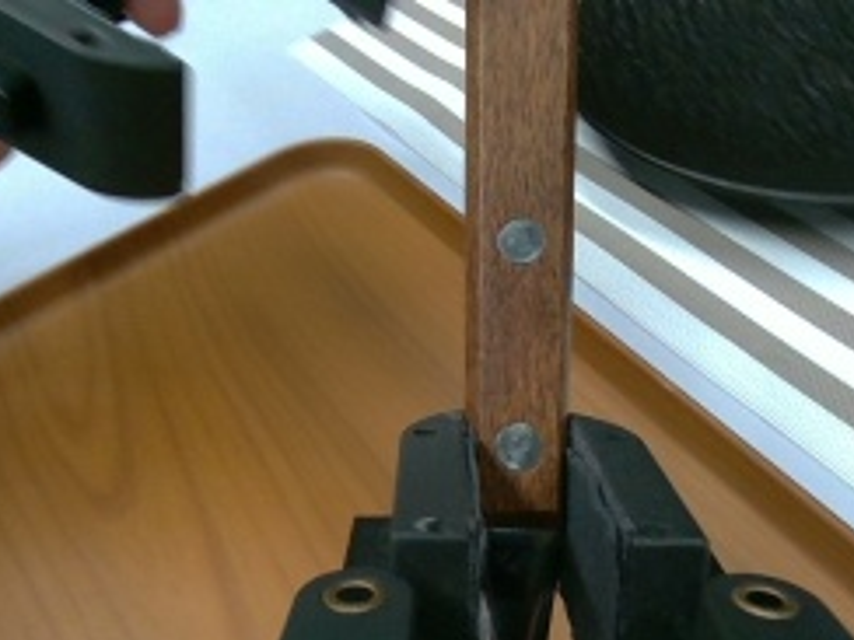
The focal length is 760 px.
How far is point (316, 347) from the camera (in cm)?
25.2
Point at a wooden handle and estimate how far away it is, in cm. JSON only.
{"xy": [519, 299], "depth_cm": 8.6}
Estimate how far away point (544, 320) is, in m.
0.086
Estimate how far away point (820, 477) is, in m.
0.197
